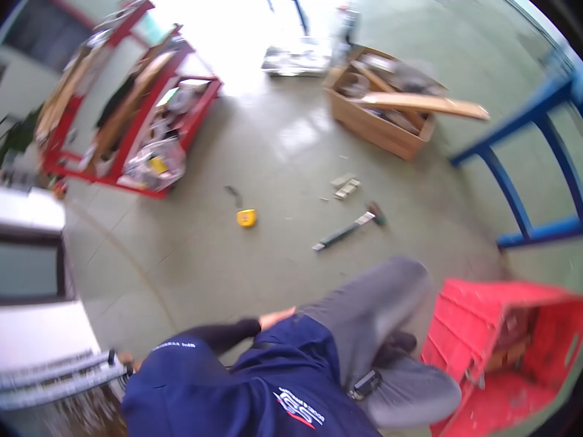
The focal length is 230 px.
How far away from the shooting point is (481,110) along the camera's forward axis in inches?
19.01

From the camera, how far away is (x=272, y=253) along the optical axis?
34.35 inches

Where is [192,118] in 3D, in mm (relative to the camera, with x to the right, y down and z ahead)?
(-468, -475, 913)

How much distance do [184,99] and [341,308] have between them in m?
1.137

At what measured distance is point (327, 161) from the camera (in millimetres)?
849

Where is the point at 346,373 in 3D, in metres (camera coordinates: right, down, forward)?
(0.123, 0.343, 0.401)

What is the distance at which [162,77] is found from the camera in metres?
0.610

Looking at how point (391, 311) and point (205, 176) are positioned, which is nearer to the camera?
point (391, 311)

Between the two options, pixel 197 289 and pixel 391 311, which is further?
pixel 197 289

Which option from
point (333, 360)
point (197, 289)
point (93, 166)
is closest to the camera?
point (333, 360)

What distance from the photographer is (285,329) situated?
472mm

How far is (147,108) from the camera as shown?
0.629m

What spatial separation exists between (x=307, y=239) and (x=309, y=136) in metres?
0.415

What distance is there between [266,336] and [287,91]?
3.316 feet

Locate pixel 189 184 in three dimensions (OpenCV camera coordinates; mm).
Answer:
(-487, -165, 991)

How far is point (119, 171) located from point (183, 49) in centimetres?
54.6

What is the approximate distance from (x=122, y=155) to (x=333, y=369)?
3.071 ft

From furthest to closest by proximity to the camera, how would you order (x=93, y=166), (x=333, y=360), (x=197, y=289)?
(x=197, y=289)
(x=93, y=166)
(x=333, y=360)

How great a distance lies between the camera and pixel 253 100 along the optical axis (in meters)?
0.966

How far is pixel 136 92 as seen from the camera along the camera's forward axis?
568 millimetres

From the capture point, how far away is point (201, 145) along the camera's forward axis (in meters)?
0.986

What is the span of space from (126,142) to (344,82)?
839 mm

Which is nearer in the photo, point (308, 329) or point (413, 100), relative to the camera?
point (308, 329)
